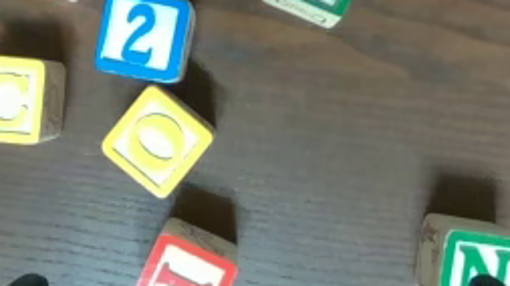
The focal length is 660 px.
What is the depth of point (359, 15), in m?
0.263
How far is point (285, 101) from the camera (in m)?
0.262
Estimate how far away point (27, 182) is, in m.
0.259
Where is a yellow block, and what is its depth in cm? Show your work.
Pixel: (158, 139)
Edge pixels: (131, 174), (184, 108)
Apparent size = √((184 - 131)² + (174 - 108)²) = 85 px
True size ≈ 3.0 cm
Distance = focal length · true size / apparent size = 660 · 3.0 / 85 = 23.3 cm
